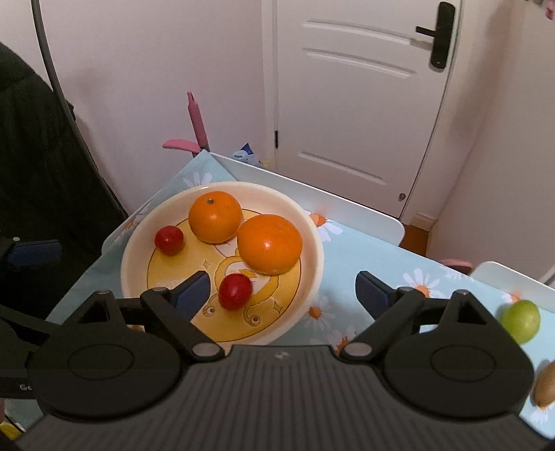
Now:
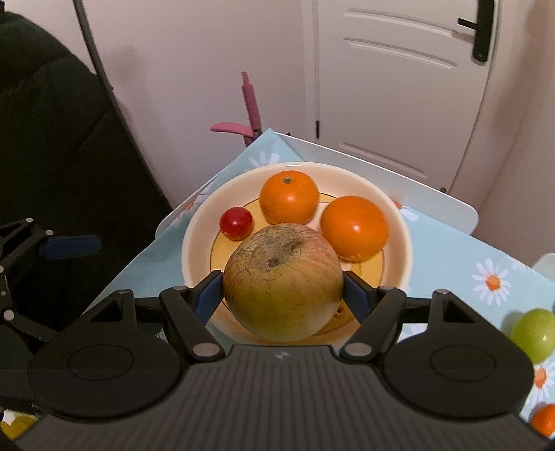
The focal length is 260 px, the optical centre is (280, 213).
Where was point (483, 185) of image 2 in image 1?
[442, 189]
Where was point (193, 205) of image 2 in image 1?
[132, 224]
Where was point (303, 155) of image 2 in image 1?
[236, 174]
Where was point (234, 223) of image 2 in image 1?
[166, 240]
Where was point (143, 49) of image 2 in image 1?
[102, 66]
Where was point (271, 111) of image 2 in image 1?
[229, 123]
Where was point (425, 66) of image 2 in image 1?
[382, 75]
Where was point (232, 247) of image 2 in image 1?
[166, 262]
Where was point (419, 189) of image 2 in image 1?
[342, 204]
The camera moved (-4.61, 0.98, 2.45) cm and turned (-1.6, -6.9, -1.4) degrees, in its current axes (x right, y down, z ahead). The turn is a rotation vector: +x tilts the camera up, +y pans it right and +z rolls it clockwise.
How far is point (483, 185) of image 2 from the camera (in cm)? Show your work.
In image 1: (442, 189)
Lens distortion: too large to triangulate
Depth by eye ~ 93.4 cm
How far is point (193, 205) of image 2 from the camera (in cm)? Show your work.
In image 1: (132, 224)
Lens distortion: too large to triangulate
Depth by eye ~ 25.0 cm
